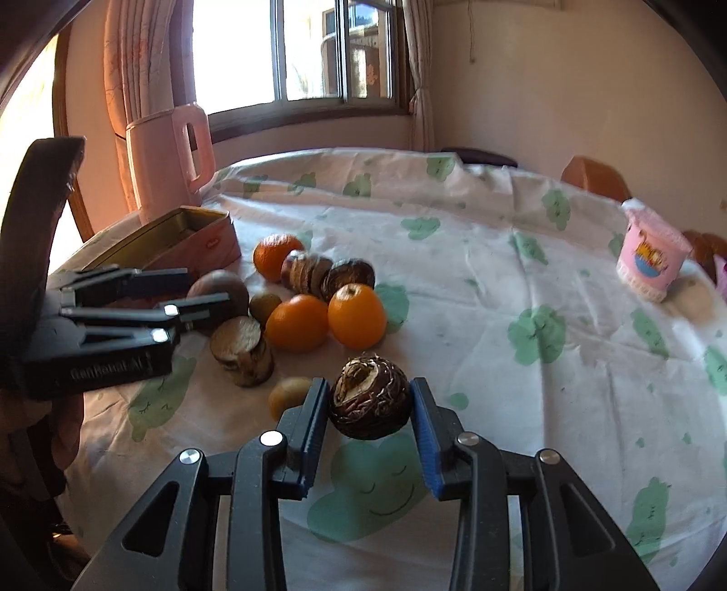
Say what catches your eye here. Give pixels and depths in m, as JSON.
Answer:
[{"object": "dark brown fruit", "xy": [370, 398], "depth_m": 0.099}]

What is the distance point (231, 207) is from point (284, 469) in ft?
1.411

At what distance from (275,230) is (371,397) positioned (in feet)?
0.896

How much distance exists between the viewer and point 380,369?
0.359 ft

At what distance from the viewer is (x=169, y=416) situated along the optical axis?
0.132m

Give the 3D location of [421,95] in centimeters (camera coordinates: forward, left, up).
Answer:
(170.7, -44.3, 174.7)

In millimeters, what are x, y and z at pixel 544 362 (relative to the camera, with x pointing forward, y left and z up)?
(152, -115, -32)

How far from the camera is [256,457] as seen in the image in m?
0.063

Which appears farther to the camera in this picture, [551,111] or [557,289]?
[551,111]

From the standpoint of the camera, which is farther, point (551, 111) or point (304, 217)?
point (551, 111)

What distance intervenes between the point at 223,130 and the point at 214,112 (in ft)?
0.386

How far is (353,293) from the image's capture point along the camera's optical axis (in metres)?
0.158

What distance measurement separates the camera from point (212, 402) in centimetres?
14.4

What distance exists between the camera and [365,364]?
0.369ft

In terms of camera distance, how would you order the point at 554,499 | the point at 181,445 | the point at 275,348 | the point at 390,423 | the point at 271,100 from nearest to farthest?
the point at 554,499
the point at 390,423
the point at 181,445
the point at 275,348
the point at 271,100

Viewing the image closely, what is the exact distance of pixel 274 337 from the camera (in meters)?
0.164

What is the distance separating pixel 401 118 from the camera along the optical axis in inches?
72.50

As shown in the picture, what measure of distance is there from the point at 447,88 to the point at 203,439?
8.954 ft
